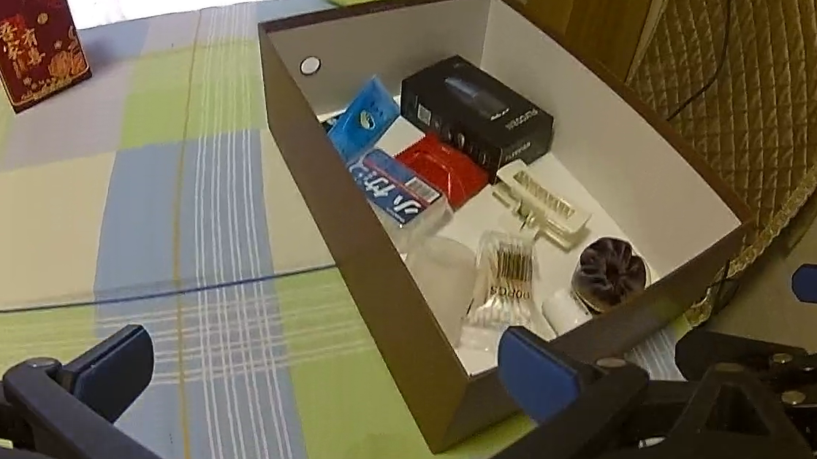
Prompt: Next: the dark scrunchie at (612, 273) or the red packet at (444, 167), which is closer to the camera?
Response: dark scrunchie

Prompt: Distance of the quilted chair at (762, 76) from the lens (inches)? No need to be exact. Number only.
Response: 23

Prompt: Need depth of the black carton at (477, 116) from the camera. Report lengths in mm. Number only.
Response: 464

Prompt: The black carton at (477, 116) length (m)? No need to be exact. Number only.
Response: 0.14

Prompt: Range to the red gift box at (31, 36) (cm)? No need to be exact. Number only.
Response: 50

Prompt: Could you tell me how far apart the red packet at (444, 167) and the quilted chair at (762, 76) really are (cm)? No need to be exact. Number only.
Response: 57

